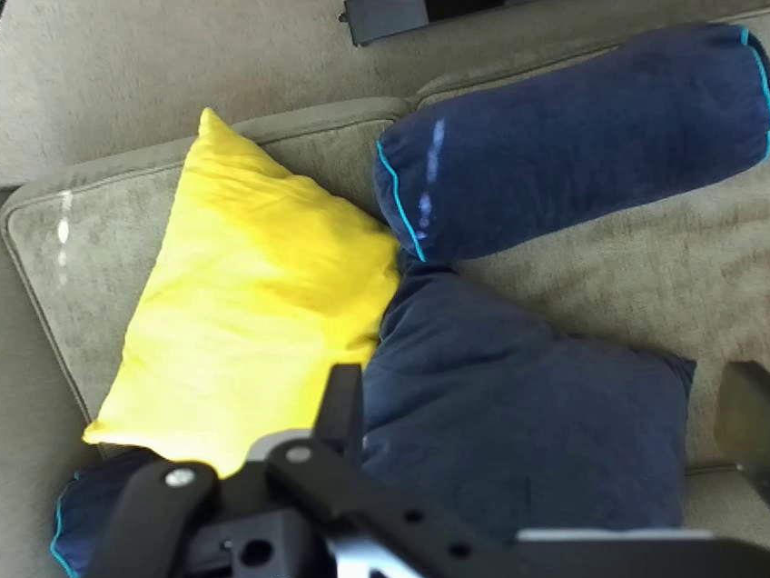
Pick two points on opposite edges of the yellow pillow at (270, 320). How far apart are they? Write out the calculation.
Real size ≈ 28.5 cm
Edge pixels: (150, 276), (368, 357)
Size in the image = √((368 - 150)² + (357 - 276)²) = 233 px
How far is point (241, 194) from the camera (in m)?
0.751
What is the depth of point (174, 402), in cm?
77.8
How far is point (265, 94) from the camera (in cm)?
126.6
